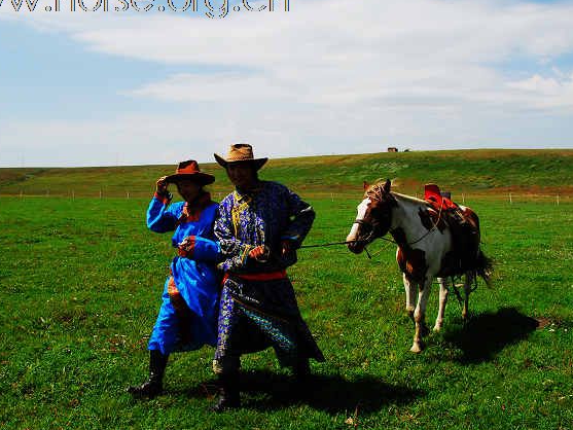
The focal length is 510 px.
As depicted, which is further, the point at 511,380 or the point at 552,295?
the point at 552,295

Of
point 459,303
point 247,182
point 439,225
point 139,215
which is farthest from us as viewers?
point 139,215

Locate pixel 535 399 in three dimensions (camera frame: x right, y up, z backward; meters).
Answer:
(2.87, -2.13, -5.85)

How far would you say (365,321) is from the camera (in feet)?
29.0

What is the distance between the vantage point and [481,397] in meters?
5.92

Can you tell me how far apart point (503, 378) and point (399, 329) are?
82.0 inches

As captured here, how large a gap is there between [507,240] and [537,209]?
2106cm

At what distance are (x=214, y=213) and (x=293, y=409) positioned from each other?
241cm

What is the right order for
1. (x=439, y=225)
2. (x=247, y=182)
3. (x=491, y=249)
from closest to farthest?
(x=247, y=182) → (x=439, y=225) → (x=491, y=249)

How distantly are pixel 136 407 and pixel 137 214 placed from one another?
29.7 m

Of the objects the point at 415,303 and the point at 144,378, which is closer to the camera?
the point at 144,378

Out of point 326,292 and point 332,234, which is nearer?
point 326,292

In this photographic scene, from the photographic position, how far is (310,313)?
9.40 metres

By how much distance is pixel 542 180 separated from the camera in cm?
7415

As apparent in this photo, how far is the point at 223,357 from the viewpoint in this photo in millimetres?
5577

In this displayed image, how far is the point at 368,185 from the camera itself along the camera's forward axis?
7.47 metres

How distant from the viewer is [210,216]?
605 centimetres

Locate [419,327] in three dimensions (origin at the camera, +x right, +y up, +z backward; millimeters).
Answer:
(1960, -1663, -7516)

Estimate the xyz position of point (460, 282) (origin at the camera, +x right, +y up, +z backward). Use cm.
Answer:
(414, -160, -1210)

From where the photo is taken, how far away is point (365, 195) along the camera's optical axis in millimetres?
6981

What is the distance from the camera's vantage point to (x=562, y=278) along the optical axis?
12.0 meters

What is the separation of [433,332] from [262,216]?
4232mm

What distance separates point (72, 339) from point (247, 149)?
4.62 metres
